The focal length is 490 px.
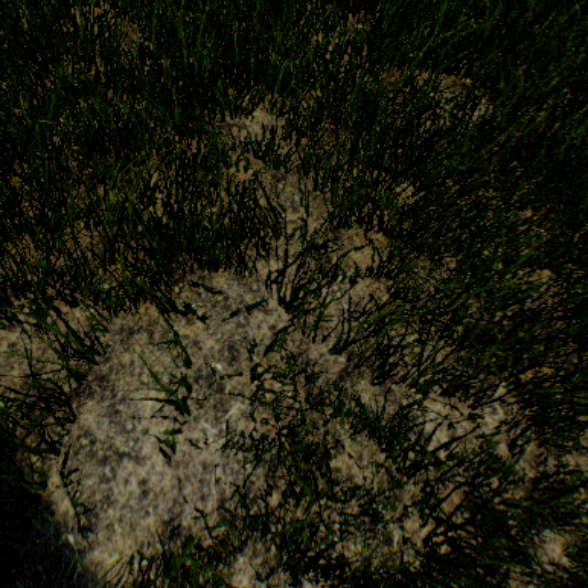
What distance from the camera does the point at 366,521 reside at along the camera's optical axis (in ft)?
7.89

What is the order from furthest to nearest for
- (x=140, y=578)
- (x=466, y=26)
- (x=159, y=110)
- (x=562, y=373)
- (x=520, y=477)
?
(x=466, y=26)
(x=159, y=110)
(x=562, y=373)
(x=520, y=477)
(x=140, y=578)

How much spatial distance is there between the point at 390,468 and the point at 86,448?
1.48 m

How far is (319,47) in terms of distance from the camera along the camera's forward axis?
10.7ft

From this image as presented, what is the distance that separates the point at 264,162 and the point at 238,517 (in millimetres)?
2070

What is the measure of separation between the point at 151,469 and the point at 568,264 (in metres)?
2.71

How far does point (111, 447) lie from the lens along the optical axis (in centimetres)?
242

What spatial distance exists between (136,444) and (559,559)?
78.3 inches

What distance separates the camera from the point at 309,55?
3336mm

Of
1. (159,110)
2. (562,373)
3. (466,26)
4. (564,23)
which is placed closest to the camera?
(562,373)

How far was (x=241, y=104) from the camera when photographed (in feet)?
11.0

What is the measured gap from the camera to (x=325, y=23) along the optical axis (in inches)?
148

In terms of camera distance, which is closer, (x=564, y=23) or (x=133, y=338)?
(x=133, y=338)

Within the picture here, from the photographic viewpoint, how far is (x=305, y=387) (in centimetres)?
269

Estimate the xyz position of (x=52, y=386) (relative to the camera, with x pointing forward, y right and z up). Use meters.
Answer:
(2.48, -1.26, -0.47)

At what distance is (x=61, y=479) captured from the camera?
2.21 metres

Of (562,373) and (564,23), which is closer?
(562,373)

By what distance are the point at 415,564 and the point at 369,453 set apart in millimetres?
465

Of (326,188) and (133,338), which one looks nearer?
(133,338)

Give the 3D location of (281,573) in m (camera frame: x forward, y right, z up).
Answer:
(2.35, -0.08, -1.19)

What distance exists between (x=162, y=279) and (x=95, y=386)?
2.11ft

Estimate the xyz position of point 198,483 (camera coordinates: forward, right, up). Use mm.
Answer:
(2426, -468, -873)

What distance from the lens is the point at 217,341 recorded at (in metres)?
2.71
